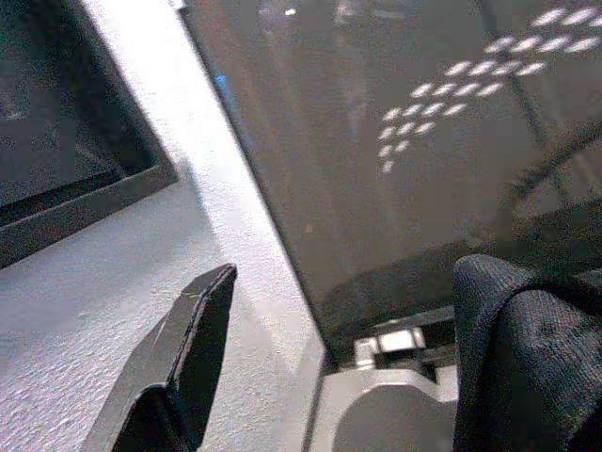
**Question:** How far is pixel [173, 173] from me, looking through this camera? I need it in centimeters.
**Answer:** 41.2cm

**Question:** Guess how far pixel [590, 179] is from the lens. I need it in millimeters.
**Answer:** 209mm

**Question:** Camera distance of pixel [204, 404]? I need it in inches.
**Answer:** 3.1in

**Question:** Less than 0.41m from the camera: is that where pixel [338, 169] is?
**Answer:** Yes

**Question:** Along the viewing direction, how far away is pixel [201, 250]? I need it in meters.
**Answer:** 0.434m

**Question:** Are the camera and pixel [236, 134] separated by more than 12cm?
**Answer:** Yes

